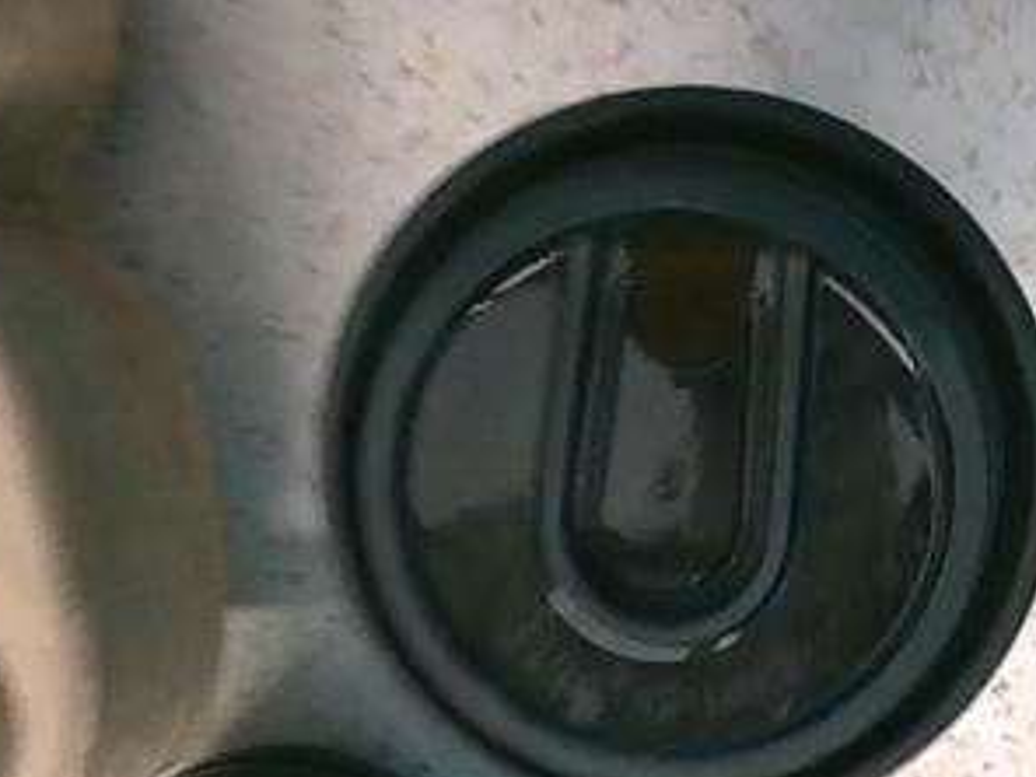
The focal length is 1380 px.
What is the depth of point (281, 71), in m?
0.270
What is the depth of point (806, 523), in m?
0.151
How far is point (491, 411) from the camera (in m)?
0.154
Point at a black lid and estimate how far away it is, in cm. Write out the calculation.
Pixel: (694, 456)
Opposite edges: (436, 193), (956, 713)
Span in the image = √((956 - 436)² + (713 - 193)²) = 735 px
True span ≈ 8.5 cm
Distance = focal length × true span / span in the image = 1380 × 8.5 / 735 = 16.0 cm
